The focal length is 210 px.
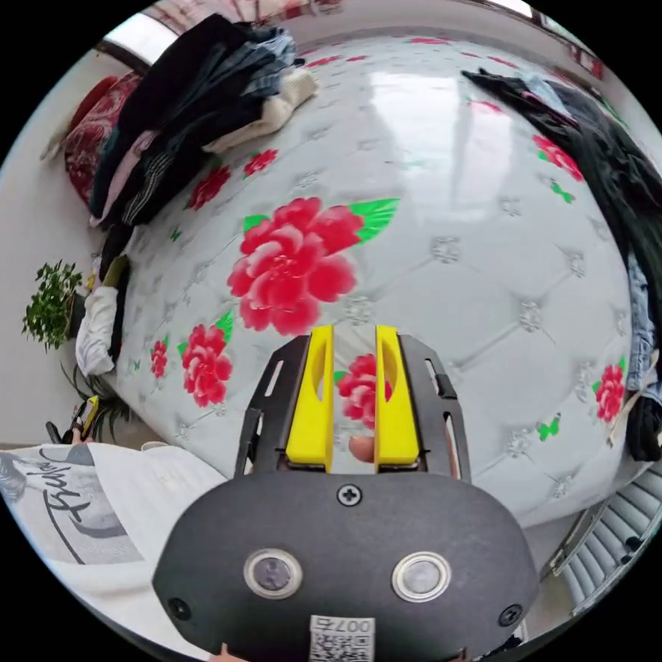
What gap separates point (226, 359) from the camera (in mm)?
316

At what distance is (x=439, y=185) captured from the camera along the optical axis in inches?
9.46

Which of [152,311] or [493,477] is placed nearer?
[493,477]

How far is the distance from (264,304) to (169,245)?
1.431 feet

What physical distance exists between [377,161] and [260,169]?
0.863 feet

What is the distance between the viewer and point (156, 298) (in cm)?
44.0

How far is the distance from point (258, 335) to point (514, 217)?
1.343 feet

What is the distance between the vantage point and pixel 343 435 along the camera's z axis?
0.785 feet

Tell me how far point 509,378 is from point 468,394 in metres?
0.06

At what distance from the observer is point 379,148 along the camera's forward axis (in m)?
0.28

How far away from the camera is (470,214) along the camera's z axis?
22.2cm

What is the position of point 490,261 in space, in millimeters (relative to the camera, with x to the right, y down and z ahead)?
(197, -87, 207)

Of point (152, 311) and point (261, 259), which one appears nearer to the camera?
point (261, 259)

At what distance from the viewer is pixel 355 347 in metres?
0.25

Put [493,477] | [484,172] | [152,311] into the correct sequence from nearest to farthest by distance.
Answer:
[493,477] < [484,172] < [152,311]

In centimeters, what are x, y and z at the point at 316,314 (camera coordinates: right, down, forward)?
(-1.9, -2.1, 27.3)

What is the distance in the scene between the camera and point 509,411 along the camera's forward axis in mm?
179

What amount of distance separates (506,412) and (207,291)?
500mm

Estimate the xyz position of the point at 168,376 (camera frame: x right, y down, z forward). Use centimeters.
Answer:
(-35.1, 9.6, 37.1)

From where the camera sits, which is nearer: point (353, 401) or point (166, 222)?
point (353, 401)

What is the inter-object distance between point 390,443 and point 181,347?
440 millimetres

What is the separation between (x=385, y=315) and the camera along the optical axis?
244 millimetres

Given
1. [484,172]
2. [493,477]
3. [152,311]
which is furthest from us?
[152,311]
